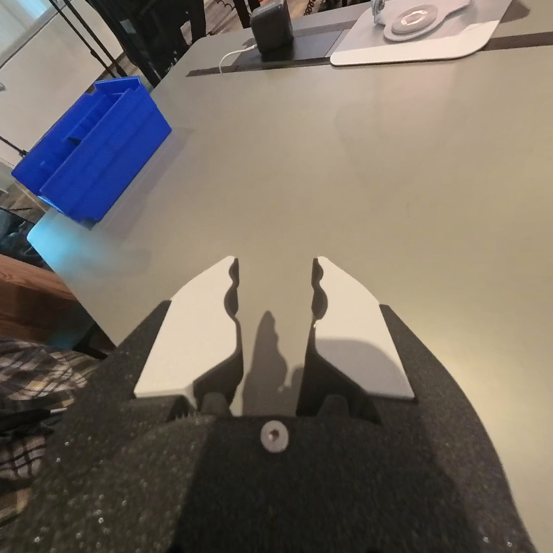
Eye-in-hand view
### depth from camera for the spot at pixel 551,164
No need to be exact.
Roughly 22cm

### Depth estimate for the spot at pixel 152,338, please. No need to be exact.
Roughly 8cm

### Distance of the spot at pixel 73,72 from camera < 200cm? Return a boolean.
False

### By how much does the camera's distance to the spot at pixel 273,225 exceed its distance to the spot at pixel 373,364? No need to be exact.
Roughly 24cm

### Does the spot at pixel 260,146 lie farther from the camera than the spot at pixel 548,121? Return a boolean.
True

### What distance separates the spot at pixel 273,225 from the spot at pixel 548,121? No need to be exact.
Roughly 30cm

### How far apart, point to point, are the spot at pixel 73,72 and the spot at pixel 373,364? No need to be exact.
Roughly 564cm

